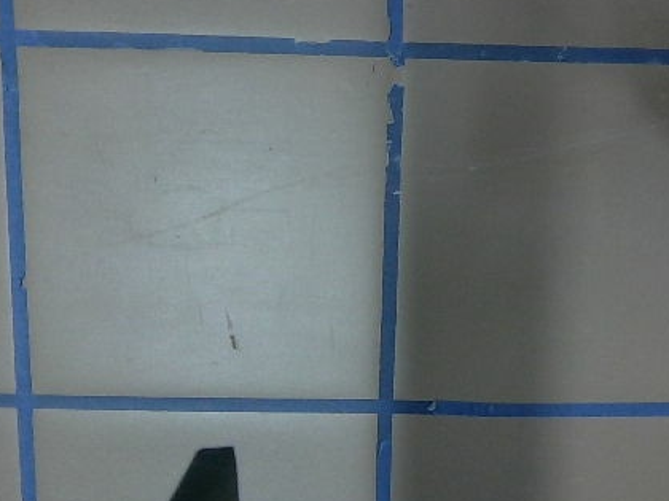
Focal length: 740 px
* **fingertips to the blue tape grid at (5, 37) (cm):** 41.7
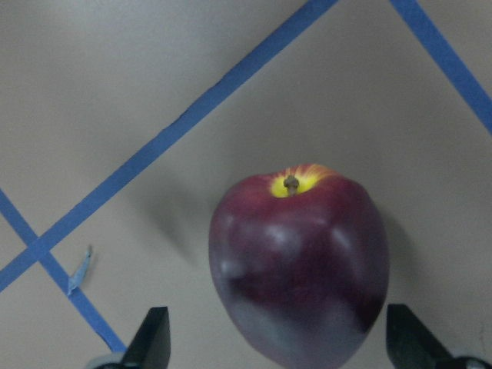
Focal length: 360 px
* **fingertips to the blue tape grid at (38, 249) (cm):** 14.5
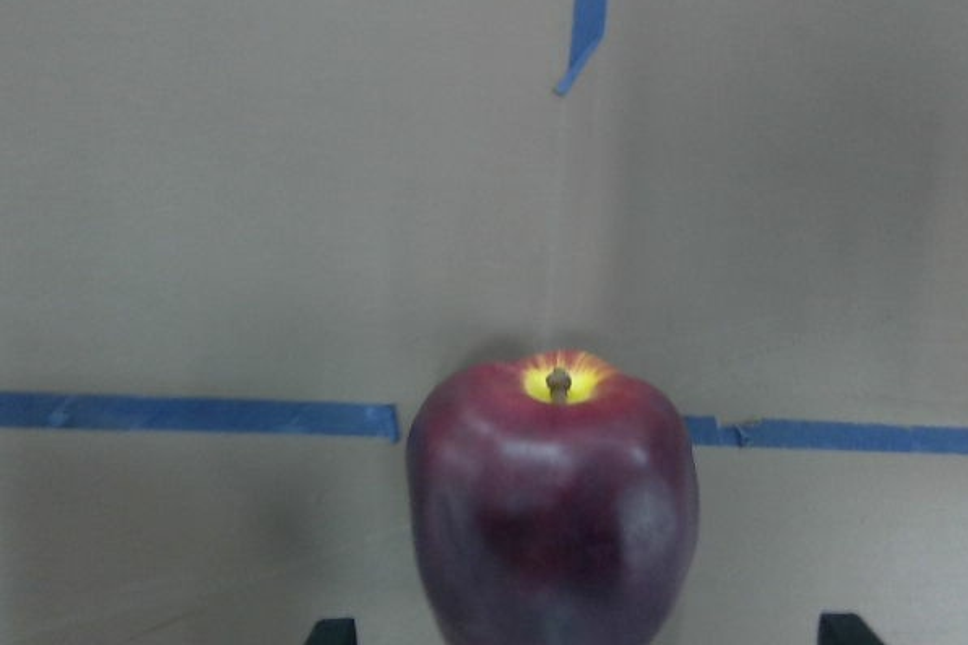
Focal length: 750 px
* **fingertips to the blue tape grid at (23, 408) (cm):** 15.8
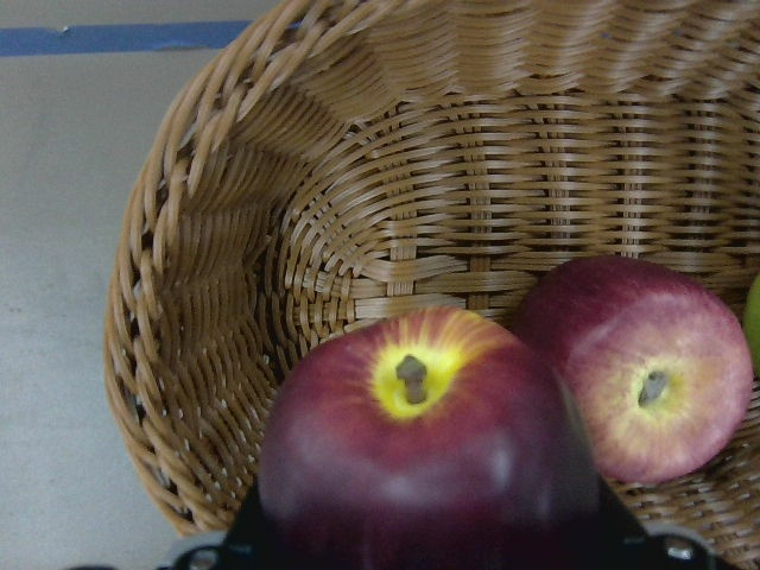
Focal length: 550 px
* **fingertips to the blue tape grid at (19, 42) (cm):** 21.3
